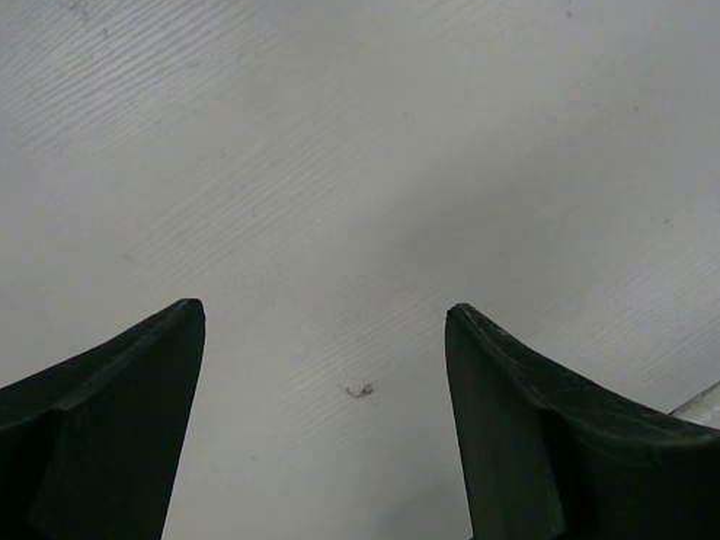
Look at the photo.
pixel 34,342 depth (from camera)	327 mm.
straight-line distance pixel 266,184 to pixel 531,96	159 mm.
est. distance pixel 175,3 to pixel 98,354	246 mm.
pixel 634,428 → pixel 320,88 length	273 mm.
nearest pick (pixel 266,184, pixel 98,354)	Pixel 98,354.
